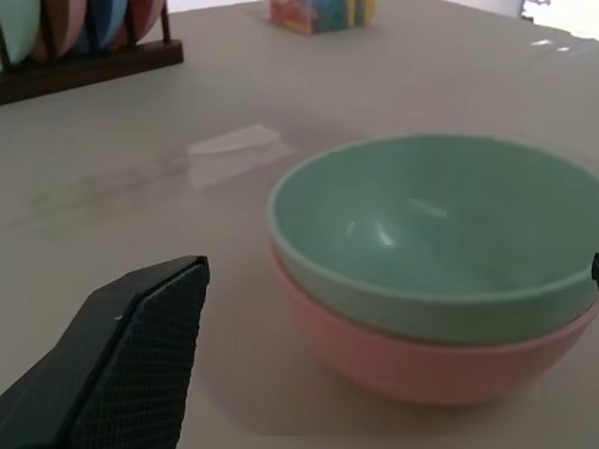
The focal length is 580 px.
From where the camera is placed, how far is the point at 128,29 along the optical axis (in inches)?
21.54

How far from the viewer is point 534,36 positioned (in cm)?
70.4

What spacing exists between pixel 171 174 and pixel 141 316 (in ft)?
1.09

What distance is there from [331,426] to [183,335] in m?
0.14

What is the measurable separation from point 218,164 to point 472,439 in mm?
266

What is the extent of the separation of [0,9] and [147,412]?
0.50m

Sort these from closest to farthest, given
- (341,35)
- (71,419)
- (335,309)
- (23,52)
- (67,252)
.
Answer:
1. (71,419)
2. (335,309)
3. (67,252)
4. (23,52)
5. (341,35)

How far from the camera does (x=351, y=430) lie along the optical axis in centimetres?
21.4

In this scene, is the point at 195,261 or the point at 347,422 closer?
the point at 195,261

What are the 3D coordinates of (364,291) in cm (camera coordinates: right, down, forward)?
(2.1, 2.1, 17.8)

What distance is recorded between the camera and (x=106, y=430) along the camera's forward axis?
0.07 m

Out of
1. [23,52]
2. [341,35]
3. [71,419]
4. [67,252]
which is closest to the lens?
[71,419]

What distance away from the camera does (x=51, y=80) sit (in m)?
0.51

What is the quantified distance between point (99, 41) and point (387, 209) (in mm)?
366

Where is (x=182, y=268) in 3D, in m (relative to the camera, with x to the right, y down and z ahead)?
(-0.019, 0.007, 0.095)

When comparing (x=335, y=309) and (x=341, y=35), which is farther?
(x=341, y=35)

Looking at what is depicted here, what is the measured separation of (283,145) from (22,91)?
0.23m

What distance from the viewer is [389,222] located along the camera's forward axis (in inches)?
11.02

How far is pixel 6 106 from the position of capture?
1.729 feet

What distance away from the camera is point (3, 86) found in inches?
19.07

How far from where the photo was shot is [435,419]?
0.22m

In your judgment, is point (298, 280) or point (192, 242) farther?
point (192, 242)

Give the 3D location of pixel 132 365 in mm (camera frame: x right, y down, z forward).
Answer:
(-20, 17, 72)
